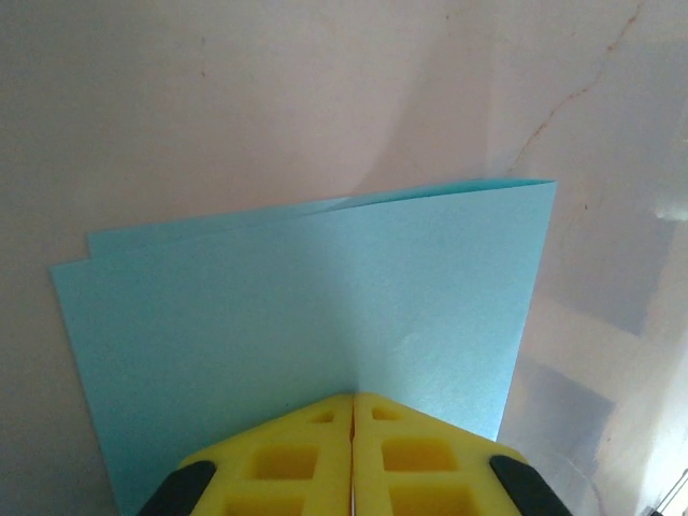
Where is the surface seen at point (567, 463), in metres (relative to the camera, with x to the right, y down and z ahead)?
(0.108, 0.100, 0.203)

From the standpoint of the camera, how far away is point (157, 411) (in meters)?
0.066

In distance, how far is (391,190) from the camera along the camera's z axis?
79 mm

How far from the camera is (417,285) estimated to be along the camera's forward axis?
3.64 inches

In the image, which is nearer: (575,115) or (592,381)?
(575,115)

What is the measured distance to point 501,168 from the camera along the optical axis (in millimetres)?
97

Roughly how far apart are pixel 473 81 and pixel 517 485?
0.232 ft

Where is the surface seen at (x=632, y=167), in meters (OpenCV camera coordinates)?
(0.096, -0.030, 0.140)

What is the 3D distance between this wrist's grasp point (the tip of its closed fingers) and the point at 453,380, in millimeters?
34

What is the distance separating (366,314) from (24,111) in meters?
0.063

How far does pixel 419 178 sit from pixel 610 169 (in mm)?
84

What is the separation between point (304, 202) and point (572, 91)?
8.0 centimetres

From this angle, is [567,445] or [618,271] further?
[567,445]

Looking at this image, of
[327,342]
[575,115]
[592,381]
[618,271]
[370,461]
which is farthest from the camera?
[592,381]

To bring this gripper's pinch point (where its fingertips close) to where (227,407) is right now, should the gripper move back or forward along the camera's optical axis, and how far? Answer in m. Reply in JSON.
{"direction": "back", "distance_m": 0.019}

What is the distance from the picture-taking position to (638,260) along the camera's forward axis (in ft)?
0.562

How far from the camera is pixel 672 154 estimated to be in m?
0.157

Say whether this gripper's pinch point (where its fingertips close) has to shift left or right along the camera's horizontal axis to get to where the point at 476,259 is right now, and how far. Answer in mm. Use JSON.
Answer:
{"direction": "right", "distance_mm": 30}

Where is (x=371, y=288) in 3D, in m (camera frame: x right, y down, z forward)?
(0.005, 0.006, 0.085)

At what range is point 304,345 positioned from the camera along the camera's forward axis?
3.12 inches

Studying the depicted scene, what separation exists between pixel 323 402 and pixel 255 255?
1.40 inches

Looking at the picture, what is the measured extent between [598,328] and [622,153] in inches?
2.87

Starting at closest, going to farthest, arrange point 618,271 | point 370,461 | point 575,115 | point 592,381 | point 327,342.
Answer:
point 370,461
point 327,342
point 575,115
point 618,271
point 592,381

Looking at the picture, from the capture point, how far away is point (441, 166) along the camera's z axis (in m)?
0.085

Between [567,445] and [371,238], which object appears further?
[567,445]

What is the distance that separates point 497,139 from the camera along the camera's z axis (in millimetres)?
93

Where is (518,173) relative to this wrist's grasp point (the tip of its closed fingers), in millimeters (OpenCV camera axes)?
(41, -55, 8)
